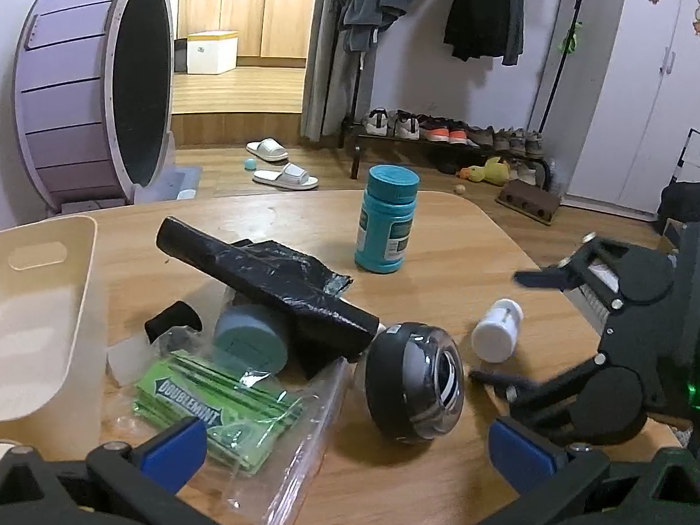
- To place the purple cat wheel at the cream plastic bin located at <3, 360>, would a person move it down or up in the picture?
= down
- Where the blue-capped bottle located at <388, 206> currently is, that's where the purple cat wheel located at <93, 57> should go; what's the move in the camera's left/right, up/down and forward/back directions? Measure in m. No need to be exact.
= 0.63 to the right / 0.53 down / 0.39 back
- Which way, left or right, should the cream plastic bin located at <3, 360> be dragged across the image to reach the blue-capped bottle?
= right
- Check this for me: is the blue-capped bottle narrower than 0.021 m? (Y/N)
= N
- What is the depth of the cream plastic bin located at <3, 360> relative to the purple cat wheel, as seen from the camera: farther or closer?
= closer
